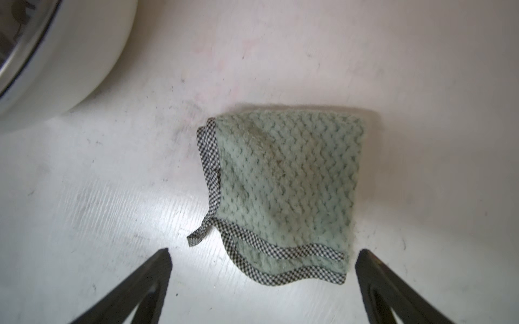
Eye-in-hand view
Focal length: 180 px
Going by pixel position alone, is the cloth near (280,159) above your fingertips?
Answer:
yes
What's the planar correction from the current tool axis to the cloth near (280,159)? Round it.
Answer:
0.01 meters to the right, 0.03 meters up
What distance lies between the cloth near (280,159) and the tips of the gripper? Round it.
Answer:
0.07 meters
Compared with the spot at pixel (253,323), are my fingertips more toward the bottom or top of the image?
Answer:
top
